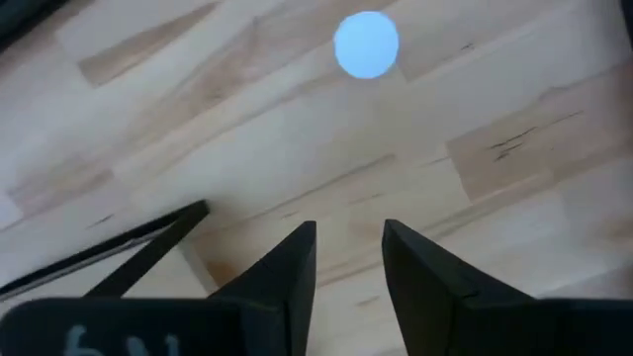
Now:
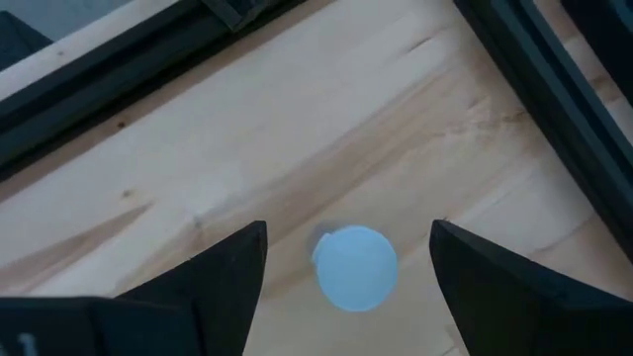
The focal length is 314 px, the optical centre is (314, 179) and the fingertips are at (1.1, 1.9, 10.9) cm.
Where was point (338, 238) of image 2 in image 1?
[353, 20]
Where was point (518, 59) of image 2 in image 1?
out of view
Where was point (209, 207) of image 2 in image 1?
[266, 9]
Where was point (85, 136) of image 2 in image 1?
out of view
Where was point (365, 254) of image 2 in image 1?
[372, 34]
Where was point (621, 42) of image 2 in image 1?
out of view
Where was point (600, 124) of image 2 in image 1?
out of view
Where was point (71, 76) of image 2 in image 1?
out of view
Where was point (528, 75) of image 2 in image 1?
out of view
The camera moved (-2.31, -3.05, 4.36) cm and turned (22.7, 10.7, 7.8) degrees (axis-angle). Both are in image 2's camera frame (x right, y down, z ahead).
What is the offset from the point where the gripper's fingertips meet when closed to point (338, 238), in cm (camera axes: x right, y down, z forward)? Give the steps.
Match in image 1: (353, 20)
Lens distortion: small
Without the rotation = (353, 20) rotated by (-22.7, -10.7, -7.8) degrees = (281, 157)
Parallax in y = 157 - 238 = -81 px
Pixels from centre = 157 - 179 = -22 px
Depth = (focal length * move down - pixels from centre * move ahead) / parallax = (314 * (-3.05) - (-22) * 4.36) / (-81) = (-957.7 - (-95.92)) / (-81) = -861.78 / (-81) = 10.6 cm
Right of the camera = (x - centre x) * depth / focal length = (338 - 314) * 10.6 / 314 = 0.8 cm
Down from the camera = (y - centre y) * depth / focal length = (238 - 179) * 10.6 / 314 = 2.0 cm
Offset = (right, down, depth) - fingertips = (0.8, 2.0, 10.6) - (1.1, 1.9, 10.9) = (-0.3, 0.1, -0.3) cm
Between the fingers? yes
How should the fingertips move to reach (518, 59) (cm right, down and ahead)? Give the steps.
Match in image 1: out of view, so can't triangulate
Depth ~ 16.4 cm
Right of the camera = (x - centre x) * depth / focal length = (518 - 314) * 16.4 / 314 = 10.7 cm
Down from the camera = (y - centre y) * depth / focal length = (59 - 179) * 16.4 / 314 = -6.3 cm
Offset = (right, down, depth) - fingertips = (10.7, -6.3, 16.4) - (1.1, 1.9, 10.9) = (9.6, -8.2, 5.5) cm
Between the fingers? no
